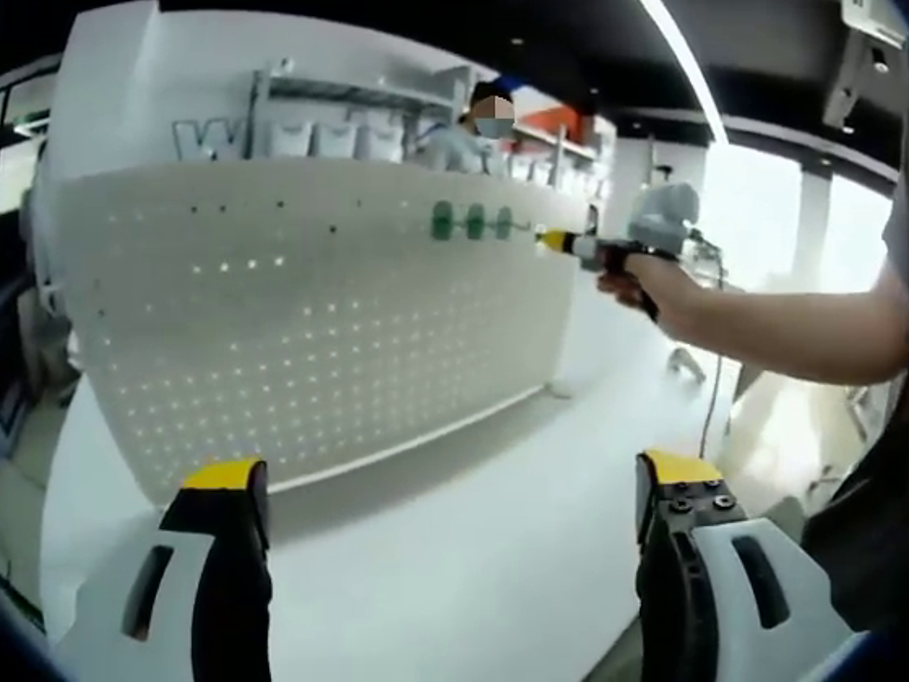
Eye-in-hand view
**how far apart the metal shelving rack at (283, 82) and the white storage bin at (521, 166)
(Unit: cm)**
242.5

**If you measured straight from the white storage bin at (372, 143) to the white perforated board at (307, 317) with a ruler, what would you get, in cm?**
214.3

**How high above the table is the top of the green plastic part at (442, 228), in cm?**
32.9

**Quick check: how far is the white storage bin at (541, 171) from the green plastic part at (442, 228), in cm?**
356.4

